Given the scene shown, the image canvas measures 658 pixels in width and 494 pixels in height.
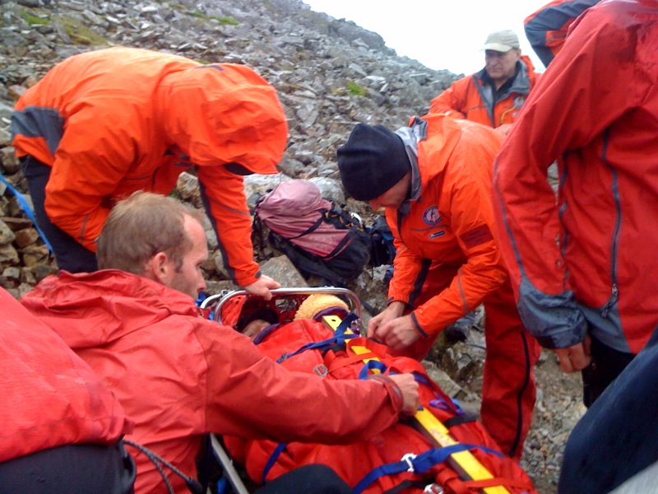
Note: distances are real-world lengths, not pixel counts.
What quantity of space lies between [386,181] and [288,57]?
50.0ft

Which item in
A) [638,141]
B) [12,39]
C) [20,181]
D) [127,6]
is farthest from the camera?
[127,6]

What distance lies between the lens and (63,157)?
2695 mm

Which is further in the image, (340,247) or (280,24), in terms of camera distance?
(280,24)

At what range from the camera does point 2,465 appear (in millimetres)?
712

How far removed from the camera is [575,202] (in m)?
1.91

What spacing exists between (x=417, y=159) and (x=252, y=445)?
1707 mm

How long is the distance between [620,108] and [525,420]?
2.41 m

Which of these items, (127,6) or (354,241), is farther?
(127,6)

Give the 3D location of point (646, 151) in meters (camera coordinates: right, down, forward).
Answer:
(1.05, -0.32, 1.65)

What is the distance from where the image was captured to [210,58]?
1367 centimetres

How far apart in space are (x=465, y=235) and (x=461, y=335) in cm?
245

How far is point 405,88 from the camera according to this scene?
15.1m

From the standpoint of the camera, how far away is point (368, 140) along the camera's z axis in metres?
2.74

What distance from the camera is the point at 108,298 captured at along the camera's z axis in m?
1.70

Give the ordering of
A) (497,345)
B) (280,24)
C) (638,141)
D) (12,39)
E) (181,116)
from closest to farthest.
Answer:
1. (638,141)
2. (181,116)
3. (497,345)
4. (12,39)
5. (280,24)

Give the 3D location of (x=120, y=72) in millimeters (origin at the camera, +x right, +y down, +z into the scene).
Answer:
(-1169, -980, 2781)

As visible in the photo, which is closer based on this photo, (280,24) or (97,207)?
(97,207)

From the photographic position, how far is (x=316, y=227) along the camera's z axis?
5594 mm

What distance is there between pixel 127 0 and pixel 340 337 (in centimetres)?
1790

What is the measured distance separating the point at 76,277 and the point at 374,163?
1.58 meters

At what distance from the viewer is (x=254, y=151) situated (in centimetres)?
279

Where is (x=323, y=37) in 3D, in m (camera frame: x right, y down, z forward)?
(-0.23, -9.12, 21.61)
